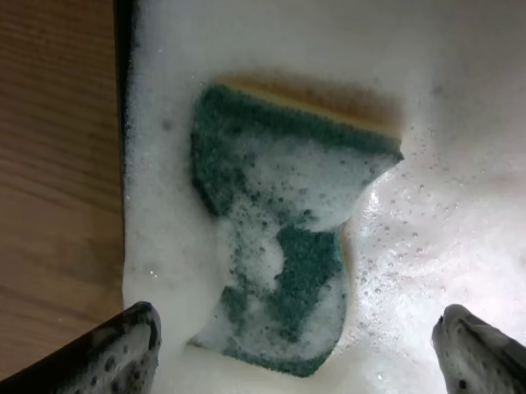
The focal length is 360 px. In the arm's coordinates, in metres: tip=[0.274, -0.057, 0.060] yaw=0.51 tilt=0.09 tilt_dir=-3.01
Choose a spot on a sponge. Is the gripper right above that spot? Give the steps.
Sponge: pixel (285, 241)
Where the gripper would land: (308, 216)
Gap right in the picture ~ -0.010 m
Gap up in the picture ~ -0.012 m
Picture right, in the arm's axes = (cos(yaw), sin(yaw)) = (cos(0.51), sin(0.51)) = (0.873, 0.488)
Picture up, in the arm's axes = (-sin(yaw), cos(yaw)) = (-0.488, 0.873)
Move = gap right * picture right + gap up * picture up = -0.010 * (0.873, 0.488) + (-0.012) * (-0.488, 0.873) = (-0.003, -0.015) m
Goal = tip + move = (0.274, -0.057) + (-0.003, -0.015) = (0.271, -0.072) m
Distance to move = sqrt((-0.003)**2 + (-0.015)**2) = 0.015 m
Lined up (within 0.02 m)? 0.015 < 0.02, so yes
